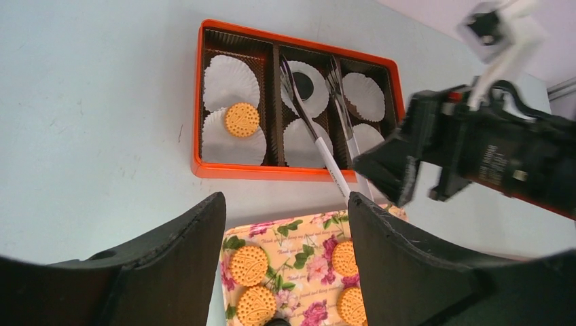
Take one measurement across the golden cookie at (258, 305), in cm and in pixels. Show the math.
Real size: about 4.6 cm
Endpoints: (237, 305), (275, 305)
Apparent size = 275 - 237 = 38 px
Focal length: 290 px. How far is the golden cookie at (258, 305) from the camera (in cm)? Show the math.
Depth = focal length * real size / apparent size = 290 * 4.6 / 38 = 35.1 cm
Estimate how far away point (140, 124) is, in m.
0.367
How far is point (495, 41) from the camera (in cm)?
21.2
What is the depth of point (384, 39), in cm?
58.1
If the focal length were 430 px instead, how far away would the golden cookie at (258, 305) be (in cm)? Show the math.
Depth = focal length * real size / apparent size = 430 * 4.6 / 38 = 52.1 cm
